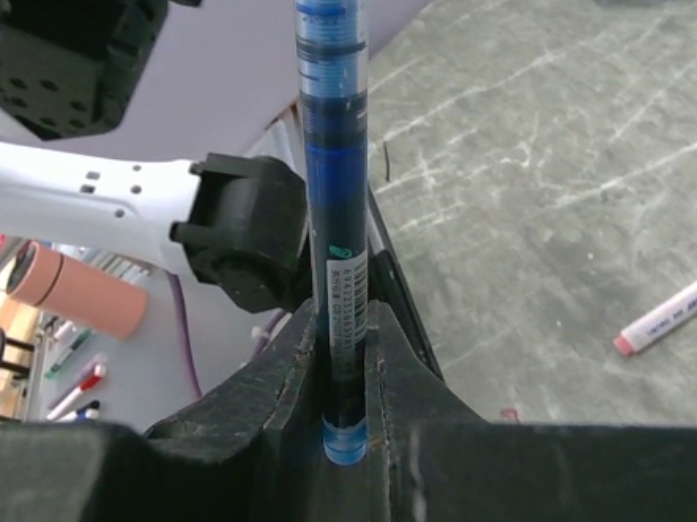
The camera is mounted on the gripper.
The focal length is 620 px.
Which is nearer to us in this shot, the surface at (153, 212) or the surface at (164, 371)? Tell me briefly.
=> Looks like the surface at (153, 212).
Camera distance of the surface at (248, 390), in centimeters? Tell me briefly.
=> Close to 9.1 cm.
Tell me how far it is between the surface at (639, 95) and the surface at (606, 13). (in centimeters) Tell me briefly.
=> 8.9 cm or so.
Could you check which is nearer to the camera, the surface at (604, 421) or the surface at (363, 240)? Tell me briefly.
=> Should be the surface at (363, 240).
